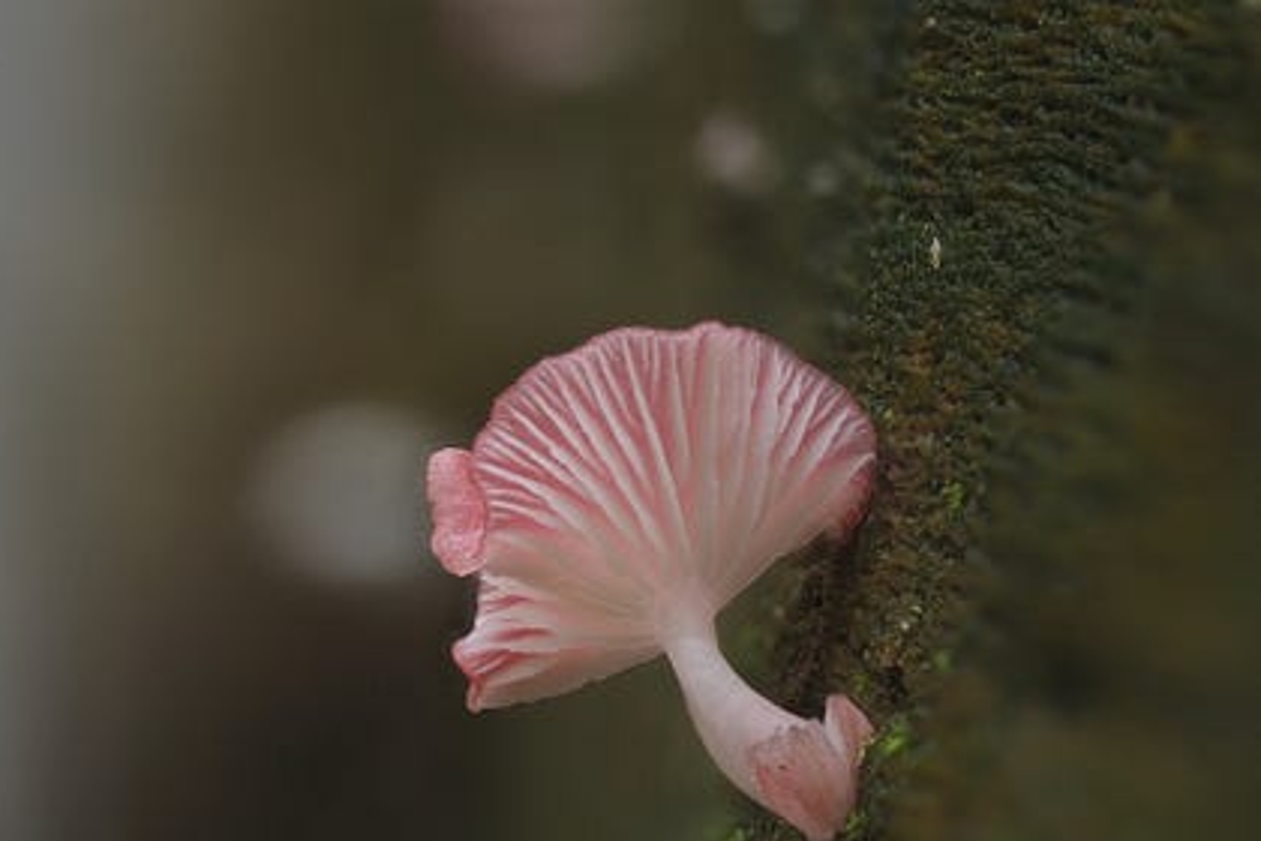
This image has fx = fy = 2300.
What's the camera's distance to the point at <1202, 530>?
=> I'd say 3.7 inches.
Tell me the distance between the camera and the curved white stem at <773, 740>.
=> Looks like 4.7 inches.
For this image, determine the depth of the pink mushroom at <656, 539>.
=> About 5.0 inches.
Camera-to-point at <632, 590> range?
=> Roughly 5.0 inches from the viewpoint.
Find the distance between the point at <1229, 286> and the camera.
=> Looks like 3.9 inches.
